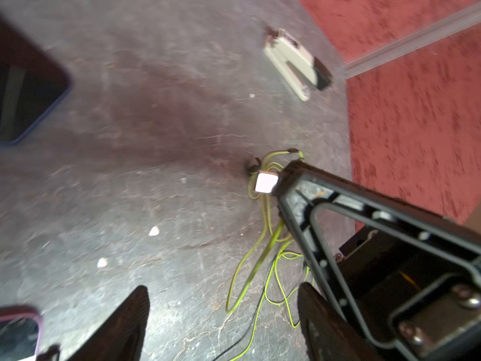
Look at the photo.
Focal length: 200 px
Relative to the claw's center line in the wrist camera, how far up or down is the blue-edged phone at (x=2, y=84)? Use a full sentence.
In the wrist camera image, the vertical offset of the blue-edged phone at (x=2, y=84) from the gripper's pointing line is 8.0 centimeters up.

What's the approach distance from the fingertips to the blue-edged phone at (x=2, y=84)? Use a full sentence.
In the gripper's forward direction, the gap from the tips to the blue-edged phone at (x=2, y=84) measures 8.4 centimeters.

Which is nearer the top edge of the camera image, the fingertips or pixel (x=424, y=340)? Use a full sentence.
The fingertips are closer to the top edge than pixel (x=424, y=340).

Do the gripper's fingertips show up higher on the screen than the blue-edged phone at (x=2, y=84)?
No.

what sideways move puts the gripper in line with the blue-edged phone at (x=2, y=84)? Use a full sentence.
To be in line with the blue-edged phone at (x=2, y=84), the fingertips should slide 14.8 centimeters left.

